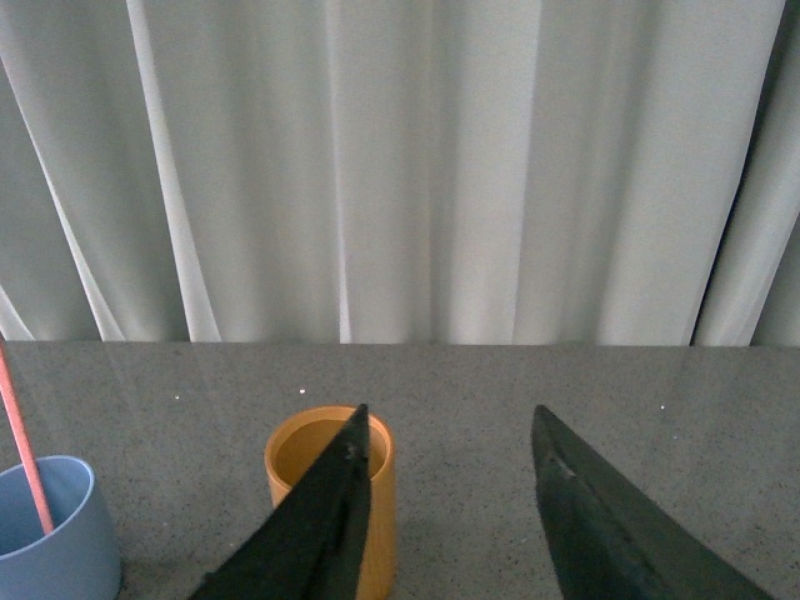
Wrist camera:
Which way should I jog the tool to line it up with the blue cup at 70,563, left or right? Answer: left
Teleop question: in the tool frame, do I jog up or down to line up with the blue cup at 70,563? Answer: down
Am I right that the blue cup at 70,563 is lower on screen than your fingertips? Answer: yes
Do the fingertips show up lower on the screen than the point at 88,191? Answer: yes
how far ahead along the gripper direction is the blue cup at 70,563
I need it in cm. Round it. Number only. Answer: 11
